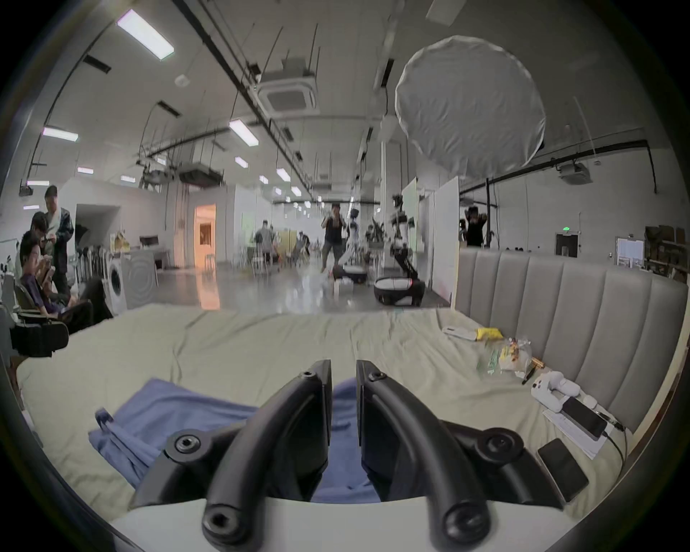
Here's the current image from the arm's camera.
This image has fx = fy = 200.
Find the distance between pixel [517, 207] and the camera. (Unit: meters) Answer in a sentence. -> Along the camera's viewing axis, pixel [517, 207] is 5.202 meters out.
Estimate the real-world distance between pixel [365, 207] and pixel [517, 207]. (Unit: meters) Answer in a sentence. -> As the crow flies, pixel [365, 207] to pixel [517, 207] is 5.630 meters.
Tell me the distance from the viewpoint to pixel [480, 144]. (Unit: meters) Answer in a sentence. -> The picture puts pixel [480, 144] at a depth of 0.795 meters.
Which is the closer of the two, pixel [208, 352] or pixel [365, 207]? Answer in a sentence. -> In the depth comparison of pixel [208, 352] and pixel [365, 207], the closer one is pixel [208, 352].
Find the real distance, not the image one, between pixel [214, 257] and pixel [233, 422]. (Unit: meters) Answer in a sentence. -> Taking depth into account, pixel [214, 257] and pixel [233, 422] are 7.223 meters apart.
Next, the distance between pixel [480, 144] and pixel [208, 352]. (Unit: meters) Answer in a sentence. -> A straight line from pixel [480, 144] to pixel [208, 352] would be 1.567 meters long.
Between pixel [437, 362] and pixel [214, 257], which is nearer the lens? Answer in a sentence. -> Of pixel [214, 257] and pixel [437, 362], nearest the camera position is pixel [437, 362].
